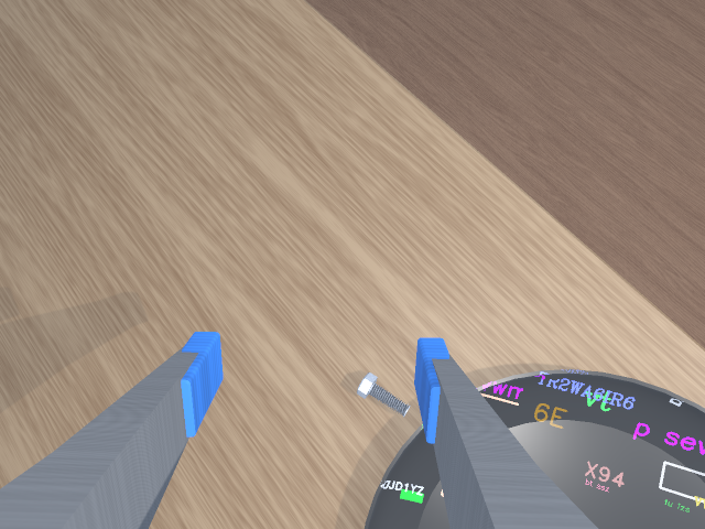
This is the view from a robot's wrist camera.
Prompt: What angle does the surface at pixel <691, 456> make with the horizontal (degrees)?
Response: 21

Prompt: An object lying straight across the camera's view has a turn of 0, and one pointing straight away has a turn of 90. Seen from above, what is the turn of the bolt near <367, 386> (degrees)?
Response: 31

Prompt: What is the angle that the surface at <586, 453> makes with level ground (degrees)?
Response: 0

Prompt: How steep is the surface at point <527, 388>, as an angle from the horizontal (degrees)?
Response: 33

